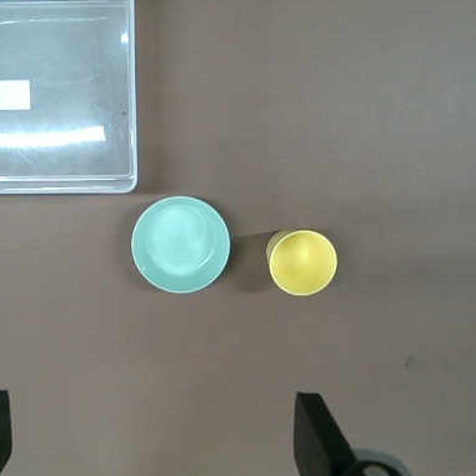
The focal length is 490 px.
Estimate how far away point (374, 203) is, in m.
0.63
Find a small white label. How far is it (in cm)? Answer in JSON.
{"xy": [10, 93], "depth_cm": 60.5}
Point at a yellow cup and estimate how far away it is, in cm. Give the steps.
Position in the image: (301, 257)
Edge pixels: (301, 230), (301, 295)
Size in pixels = 295 - 230 = 65 px
True size ≈ 8.0 cm
Depth = focal length * true size / size in pixels = 490 * 8.0 / 65 = 60.3 cm
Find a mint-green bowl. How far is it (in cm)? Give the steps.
Position in the image: (180, 239)
Edge pixels: (131, 244), (229, 244)
Size in pixels = 229 - 131 = 98 px
True size ≈ 12.3 cm
Depth = focal length * true size / size in pixels = 490 * 12.3 / 98 = 61.5 cm
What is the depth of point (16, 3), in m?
0.59
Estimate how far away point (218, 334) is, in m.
0.65
